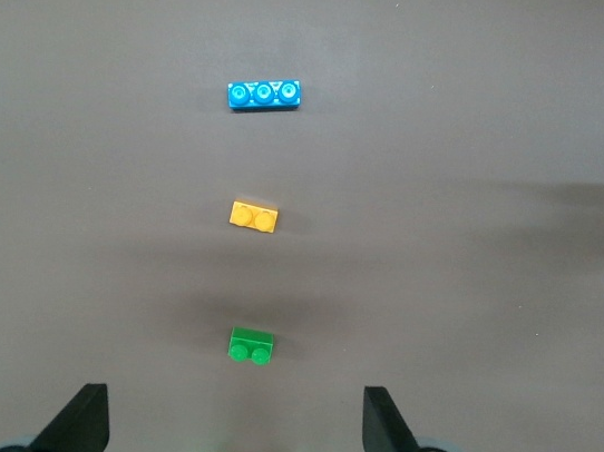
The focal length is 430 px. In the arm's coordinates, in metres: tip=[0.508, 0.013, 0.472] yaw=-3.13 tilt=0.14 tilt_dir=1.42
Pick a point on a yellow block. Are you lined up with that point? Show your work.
Yellow block: at (253, 216)
Going straight down, the gripper lands at: (265, 200)
Error right in the picture ≈ -0.016 m
Error up in the picture ≈ -0.017 m
Picture right, in the arm's axes = (cos(yaw), sin(yaw)) = (cos(-3.13), sin(-3.13)) = (-1.000, -0.012)
Picture up, in the arm's axes = (-sin(yaw), cos(yaw)) = (0.012, -1.000)
Move = error right × picture right + error up × picture up = -0.016 × (-1.000, -0.012) + (-0.017) × (0.012, -1.000) = (0.016, 0.017) m
New position = tip + move = (0.508, 0.013) + (0.016, 0.017) = (0.524, 0.030) m
Distance to move = √(0.016² + 0.017²) = 0.023 m
Lined up (within 0.02 m)? 0.023 ≥ 0.02, so no
